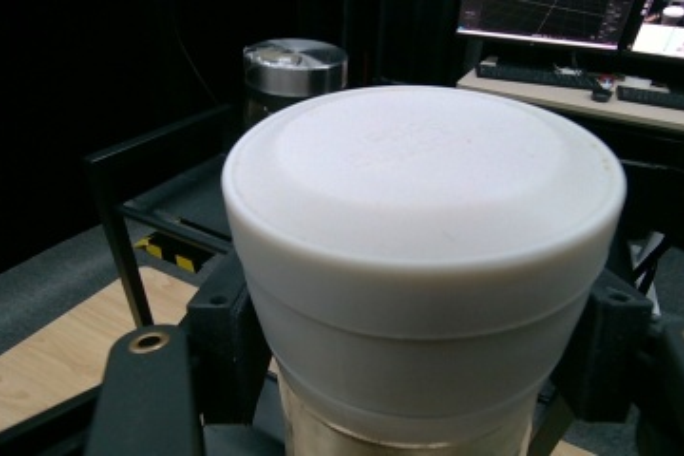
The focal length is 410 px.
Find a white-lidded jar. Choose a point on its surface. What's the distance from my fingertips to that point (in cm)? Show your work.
Where the fingertips would meet: at (390, 259), depth: about 11.2 cm
White-lidded jar: at (424, 198), depth: about 5.7 cm
Forward = object depth - fingertip depth = 5.7 - 11.2 = -5.5 cm
Right of the fingertips: about 0.0 cm
Down from the fingertips: about -1.3 cm
Distance = sqrt(forward^2 + right^2 + down^2) = sqrt((-5.5)^2 + 0.0^2 + (-1.3)^2) = 5.7 cm
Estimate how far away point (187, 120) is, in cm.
31.2
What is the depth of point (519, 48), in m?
1.950
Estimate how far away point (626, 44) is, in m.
1.747
